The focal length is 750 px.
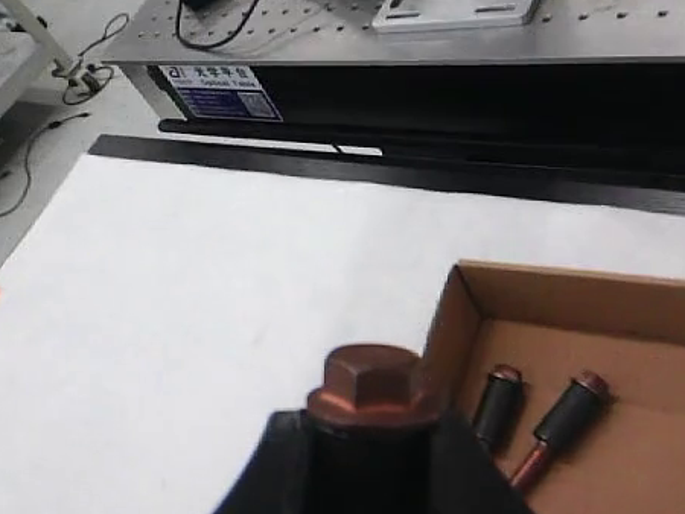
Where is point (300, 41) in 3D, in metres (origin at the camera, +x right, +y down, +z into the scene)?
(-0.034, -0.178, 0.619)

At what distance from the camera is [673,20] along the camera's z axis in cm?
44.6

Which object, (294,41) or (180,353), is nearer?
(180,353)

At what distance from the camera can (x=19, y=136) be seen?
270.6 cm

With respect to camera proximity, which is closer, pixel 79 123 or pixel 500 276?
pixel 500 276

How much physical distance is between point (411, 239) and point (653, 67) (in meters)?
0.18

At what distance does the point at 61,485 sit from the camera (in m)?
0.52

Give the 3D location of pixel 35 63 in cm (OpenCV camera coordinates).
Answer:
(-106.0, -67.1, 262.7)

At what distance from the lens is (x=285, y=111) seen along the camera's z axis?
2.247 feet

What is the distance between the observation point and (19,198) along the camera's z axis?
2.44 m

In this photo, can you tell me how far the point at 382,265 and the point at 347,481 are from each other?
0.41 m

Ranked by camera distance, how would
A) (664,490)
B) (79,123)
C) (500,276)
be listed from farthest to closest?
(79,123) → (500,276) → (664,490)

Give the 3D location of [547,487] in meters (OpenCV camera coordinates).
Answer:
(0.101, 0.114, 0.365)

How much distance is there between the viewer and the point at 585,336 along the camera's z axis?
40.4 cm

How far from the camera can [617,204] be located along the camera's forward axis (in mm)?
455

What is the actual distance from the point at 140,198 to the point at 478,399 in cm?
40.0

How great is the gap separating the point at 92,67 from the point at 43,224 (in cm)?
226.2

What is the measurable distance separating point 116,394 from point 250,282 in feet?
0.41

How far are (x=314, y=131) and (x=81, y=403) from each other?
0.989ft

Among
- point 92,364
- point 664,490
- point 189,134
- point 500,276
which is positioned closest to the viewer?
point 664,490

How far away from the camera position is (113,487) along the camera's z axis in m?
0.49

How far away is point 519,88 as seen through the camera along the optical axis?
50.9 cm

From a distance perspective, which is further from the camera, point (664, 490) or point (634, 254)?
point (634, 254)
